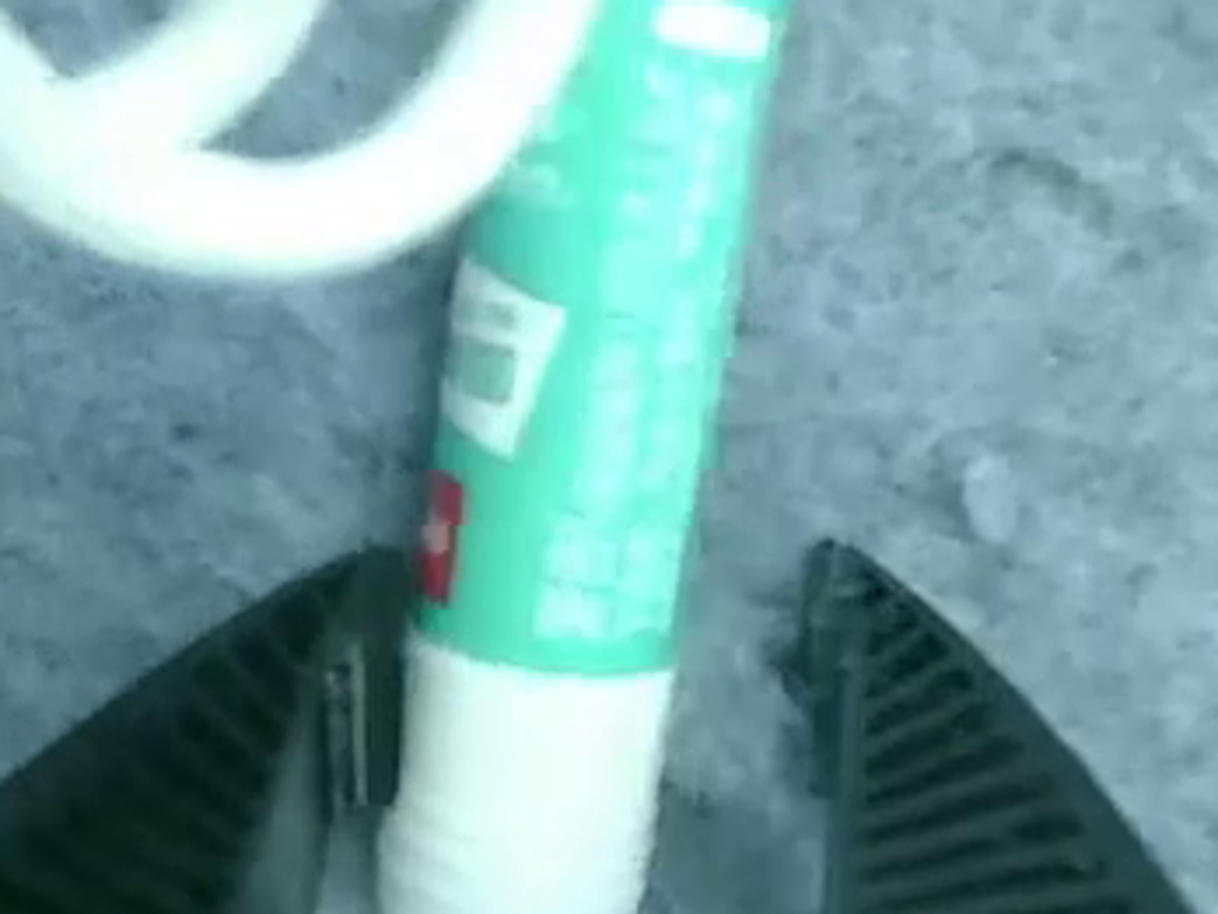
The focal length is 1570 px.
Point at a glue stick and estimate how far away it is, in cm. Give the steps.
Location: (596, 407)
Edge pixels: (447, 343), (719, 388)
Size in pixels = sqrt((719 - 447)^2 + (388 - 343)^2) = 276 px
Real size ≈ 2.0 cm
Distance from the camera = focal length * real size / size in pixels = 1570 * 2.0 / 276 = 11.4 cm
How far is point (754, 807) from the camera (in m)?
0.125
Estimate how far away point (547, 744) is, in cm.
11.1
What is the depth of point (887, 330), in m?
0.121
